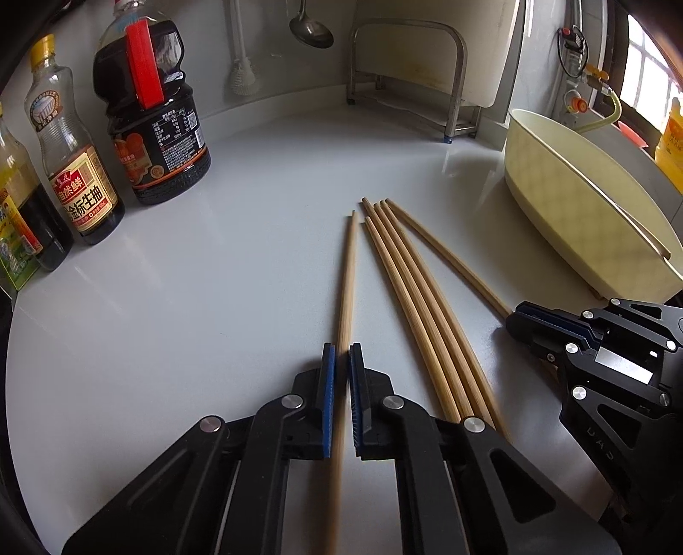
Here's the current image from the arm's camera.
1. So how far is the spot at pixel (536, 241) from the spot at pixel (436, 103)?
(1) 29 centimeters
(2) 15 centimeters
1
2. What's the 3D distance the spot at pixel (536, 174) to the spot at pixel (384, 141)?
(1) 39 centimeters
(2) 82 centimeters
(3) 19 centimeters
3
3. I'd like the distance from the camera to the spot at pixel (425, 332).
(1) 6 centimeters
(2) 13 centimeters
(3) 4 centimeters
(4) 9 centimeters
2
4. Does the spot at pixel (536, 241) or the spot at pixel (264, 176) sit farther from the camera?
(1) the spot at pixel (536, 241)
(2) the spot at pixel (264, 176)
2
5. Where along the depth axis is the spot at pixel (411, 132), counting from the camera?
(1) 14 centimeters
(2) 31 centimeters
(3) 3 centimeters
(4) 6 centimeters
2
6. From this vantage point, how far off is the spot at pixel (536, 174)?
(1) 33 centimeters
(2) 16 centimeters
2
